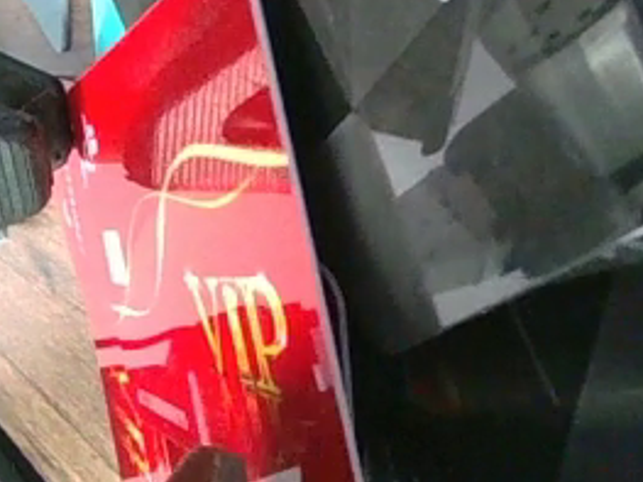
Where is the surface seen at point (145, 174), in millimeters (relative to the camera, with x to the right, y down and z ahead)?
(-23, -9, 123)

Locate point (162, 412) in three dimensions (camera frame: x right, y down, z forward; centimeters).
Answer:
(-2.4, 2.5, 14.5)

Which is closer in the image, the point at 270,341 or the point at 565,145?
the point at 565,145

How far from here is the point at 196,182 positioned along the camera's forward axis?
106 mm

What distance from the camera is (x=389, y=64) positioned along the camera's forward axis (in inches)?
2.78

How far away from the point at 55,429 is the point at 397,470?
0.640 ft

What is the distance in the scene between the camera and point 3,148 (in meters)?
0.137

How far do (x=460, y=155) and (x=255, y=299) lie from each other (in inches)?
1.51

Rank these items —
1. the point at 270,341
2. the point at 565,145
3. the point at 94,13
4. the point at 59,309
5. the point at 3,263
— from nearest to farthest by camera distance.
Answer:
the point at 565,145, the point at 270,341, the point at 94,13, the point at 59,309, the point at 3,263

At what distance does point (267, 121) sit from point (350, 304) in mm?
18

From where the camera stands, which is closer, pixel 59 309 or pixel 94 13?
pixel 94 13

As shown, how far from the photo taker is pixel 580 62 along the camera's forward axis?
56 mm

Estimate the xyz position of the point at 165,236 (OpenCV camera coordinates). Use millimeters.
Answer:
(-20, -1, 122)

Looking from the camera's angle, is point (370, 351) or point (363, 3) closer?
point (363, 3)

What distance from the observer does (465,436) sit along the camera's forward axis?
0.275 feet

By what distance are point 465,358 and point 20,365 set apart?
0.220 m

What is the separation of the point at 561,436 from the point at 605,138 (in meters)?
0.026

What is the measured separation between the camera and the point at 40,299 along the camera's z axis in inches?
8.97

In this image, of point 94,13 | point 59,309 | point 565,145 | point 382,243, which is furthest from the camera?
point 59,309

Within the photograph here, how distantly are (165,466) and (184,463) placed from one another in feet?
0.211

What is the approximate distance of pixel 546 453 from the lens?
0.075m

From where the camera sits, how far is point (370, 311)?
0.280 ft

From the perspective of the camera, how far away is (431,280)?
0.249 ft
